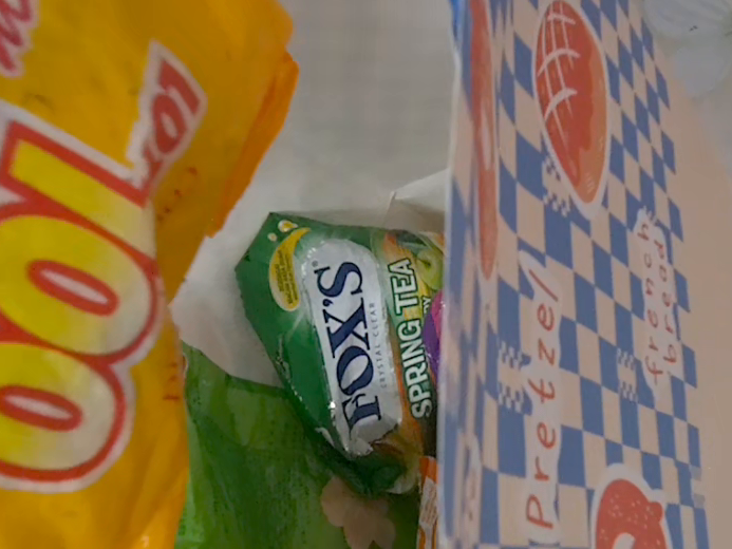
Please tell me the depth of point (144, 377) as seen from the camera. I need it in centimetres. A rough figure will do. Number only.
12

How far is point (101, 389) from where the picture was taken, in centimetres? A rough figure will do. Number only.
12

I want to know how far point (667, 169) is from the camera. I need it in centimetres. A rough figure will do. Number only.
23

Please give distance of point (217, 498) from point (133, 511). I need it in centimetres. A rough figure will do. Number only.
14

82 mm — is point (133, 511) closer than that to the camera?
no

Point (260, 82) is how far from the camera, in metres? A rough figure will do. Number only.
0.14

